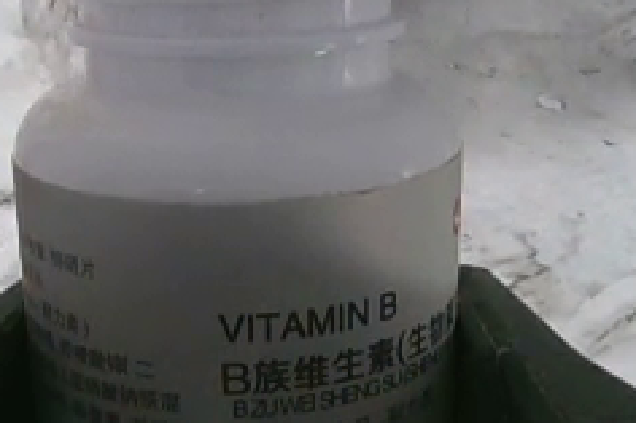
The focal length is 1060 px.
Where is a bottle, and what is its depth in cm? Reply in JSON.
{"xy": [241, 187], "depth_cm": 9.8}
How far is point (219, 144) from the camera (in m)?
0.100
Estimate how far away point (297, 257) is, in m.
0.100
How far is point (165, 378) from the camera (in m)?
0.103
